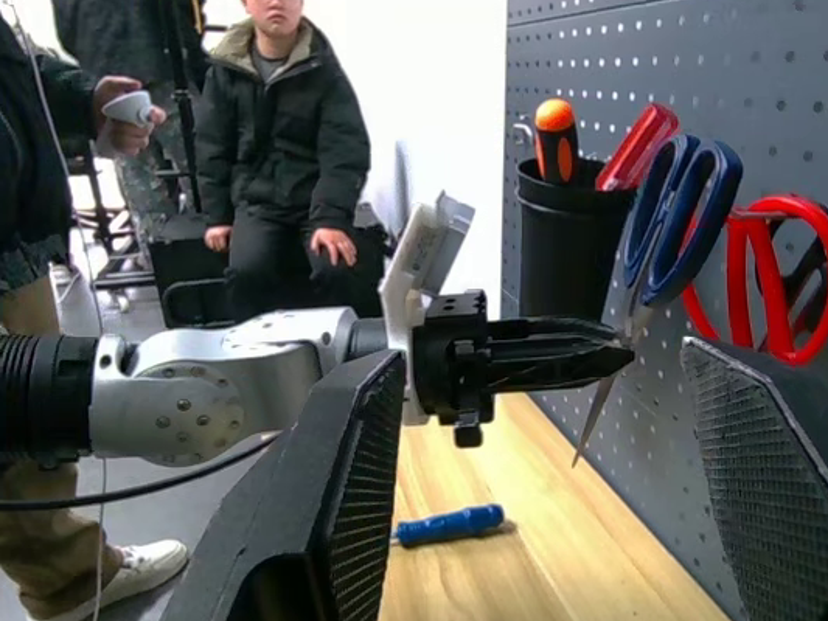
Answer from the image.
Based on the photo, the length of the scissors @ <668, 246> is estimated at 0.098 m.
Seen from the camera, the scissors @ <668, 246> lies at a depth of 0.259 m.
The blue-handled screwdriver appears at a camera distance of 0.494 m.
